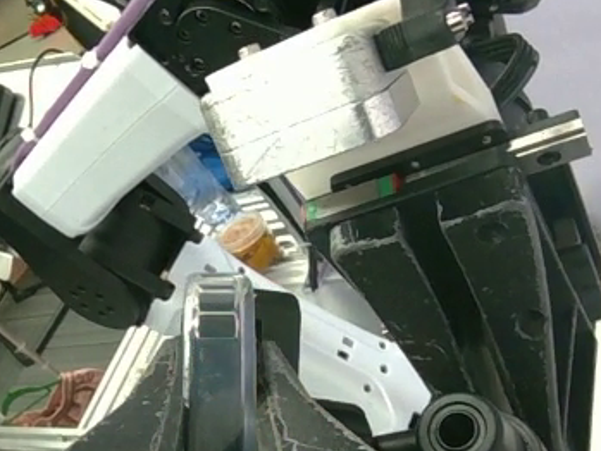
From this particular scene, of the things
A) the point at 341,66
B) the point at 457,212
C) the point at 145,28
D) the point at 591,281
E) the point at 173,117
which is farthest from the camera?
the point at 173,117

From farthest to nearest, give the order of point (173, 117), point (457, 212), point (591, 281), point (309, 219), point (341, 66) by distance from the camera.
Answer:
point (173, 117) → point (591, 281) → point (309, 219) → point (457, 212) → point (341, 66)

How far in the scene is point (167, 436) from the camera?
0.091 meters

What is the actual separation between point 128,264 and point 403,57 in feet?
1.077

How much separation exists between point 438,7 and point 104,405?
33.78 inches

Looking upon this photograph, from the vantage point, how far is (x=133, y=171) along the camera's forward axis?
1.259 ft

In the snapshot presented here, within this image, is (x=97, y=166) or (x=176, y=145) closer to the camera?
(x=176, y=145)

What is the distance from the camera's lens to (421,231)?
0.696ft

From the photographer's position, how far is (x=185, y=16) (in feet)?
0.911

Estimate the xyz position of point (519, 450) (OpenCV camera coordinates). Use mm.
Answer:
(60, 62, 207)

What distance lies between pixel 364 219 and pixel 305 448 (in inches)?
5.03

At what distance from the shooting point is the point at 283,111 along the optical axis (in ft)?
0.552

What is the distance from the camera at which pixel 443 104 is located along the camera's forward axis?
0.200m

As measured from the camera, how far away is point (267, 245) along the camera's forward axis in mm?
935

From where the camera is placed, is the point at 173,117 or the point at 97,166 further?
the point at 97,166

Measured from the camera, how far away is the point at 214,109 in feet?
0.570

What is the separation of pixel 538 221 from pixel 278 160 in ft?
0.271

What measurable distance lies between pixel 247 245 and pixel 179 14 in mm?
653

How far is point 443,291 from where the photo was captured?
0.218 m

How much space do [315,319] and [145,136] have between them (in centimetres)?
19.2

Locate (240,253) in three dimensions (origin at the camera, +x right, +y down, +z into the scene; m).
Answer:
(-0.077, 0.036, 0.931)

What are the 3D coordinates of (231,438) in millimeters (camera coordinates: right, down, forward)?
(-10, 29, 101)

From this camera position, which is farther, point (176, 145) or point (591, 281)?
point (176, 145)
